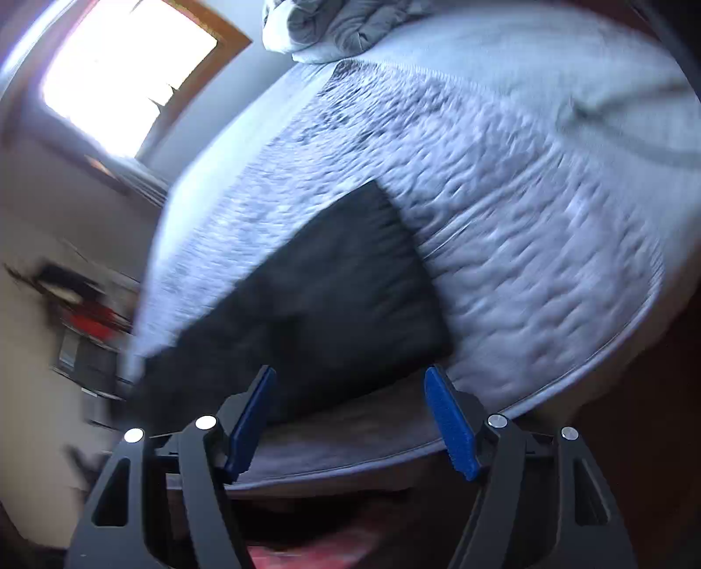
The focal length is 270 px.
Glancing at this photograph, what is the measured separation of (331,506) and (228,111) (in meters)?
2.302

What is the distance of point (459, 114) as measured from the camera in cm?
24.7

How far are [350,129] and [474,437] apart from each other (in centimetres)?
45.6

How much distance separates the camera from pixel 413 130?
0.288 meters

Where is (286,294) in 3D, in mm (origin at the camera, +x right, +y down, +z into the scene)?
(-65, -4, 271)

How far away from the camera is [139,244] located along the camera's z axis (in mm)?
2015

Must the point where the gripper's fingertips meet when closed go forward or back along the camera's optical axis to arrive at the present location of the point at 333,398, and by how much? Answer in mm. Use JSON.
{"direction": "forward", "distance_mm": 90}

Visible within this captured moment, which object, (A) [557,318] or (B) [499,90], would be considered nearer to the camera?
(A) [557,318]

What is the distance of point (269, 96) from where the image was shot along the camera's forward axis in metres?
0.994

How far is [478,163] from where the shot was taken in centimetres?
21.7

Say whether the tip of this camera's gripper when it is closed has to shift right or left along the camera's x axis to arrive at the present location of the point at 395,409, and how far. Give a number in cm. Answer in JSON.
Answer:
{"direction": "right", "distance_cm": 3.5}

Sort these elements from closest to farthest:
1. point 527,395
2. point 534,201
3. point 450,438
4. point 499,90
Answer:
point 450,438 < point 527,395 < point 534,201 < point 499,90

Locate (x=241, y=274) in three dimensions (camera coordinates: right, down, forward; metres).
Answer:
(-0.179, -0.039, 0.417)

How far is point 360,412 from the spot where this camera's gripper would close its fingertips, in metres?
0.106

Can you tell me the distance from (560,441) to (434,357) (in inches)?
5.01

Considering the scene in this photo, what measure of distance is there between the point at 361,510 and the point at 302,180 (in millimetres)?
567

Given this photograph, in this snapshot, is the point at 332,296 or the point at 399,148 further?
the point at 399,148

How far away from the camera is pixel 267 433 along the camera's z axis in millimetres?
270

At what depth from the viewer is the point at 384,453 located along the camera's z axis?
0.190 metres

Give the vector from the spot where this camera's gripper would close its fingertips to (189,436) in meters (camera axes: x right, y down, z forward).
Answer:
(-0.052, 0.007, -0.064)

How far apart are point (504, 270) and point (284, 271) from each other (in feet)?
0.704

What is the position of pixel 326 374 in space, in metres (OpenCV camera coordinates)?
(-0.020, 0.063, 0.217)

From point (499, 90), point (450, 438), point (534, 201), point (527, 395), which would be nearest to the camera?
point (450, 438)

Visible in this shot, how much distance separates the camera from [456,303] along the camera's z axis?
19.8cm

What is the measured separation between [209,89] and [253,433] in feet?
7.411

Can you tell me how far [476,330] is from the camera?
0.587 feet

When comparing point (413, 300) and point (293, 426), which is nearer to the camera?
point (413, 300)
